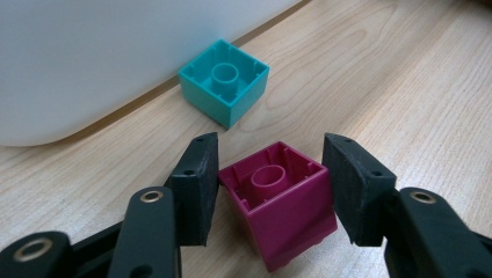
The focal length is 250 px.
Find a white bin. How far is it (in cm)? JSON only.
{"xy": [87, 59], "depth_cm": 9.2}
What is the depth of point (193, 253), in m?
0.102
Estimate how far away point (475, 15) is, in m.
0.206
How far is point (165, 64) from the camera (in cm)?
12.0
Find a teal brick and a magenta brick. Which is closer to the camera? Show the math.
Teal brick: pixel (224, 81), depth ≈ 11.9 cm
Magenta brick: pixel (284, 203), depth ≈ 7.3 cm
Compare the depths: 7.3 < 11.9
Closer to the camera: magenta brick
